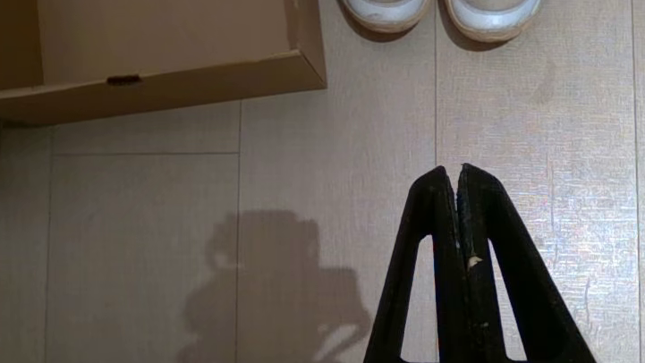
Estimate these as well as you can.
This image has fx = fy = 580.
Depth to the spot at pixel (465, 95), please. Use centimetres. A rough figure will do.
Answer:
59 cm
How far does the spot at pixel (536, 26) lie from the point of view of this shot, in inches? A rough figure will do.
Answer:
23 in
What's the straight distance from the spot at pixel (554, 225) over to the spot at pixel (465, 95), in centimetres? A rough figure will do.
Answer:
16 cm
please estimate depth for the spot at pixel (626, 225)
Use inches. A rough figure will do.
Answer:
22 in
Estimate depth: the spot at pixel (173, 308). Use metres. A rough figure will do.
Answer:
0.63 m
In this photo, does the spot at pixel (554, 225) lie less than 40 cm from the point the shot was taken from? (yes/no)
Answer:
no
